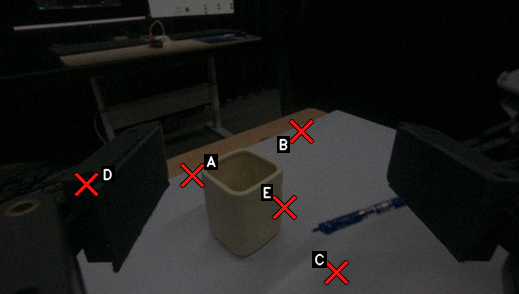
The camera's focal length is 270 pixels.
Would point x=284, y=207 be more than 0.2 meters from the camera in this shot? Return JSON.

{"estimate": true}

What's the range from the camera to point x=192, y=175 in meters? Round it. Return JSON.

{"estimate_m": 0.50}

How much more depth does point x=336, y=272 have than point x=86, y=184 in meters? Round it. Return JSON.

{"estimate_m": 0.26}

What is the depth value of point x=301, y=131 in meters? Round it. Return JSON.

{"estimate_m": 0.65}

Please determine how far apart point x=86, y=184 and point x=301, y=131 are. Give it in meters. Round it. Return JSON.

{"estimate_m": 0.61}

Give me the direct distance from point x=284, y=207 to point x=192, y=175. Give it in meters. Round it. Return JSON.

{"estimate_m": 0.19}

